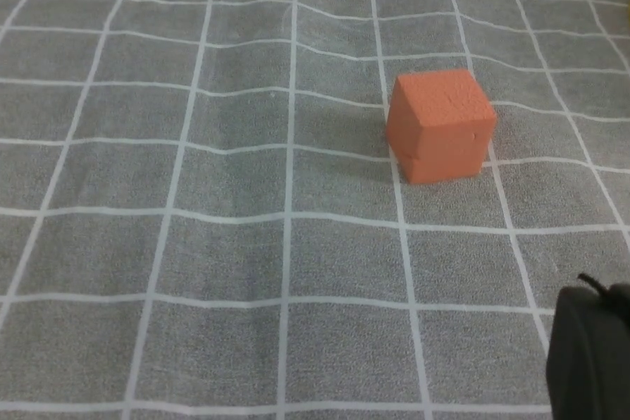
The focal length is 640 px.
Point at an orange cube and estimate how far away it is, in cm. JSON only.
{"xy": [442, 115], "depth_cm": 26.7}
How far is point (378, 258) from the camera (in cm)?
25.2
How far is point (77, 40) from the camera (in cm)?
32.4
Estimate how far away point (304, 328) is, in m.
0.226
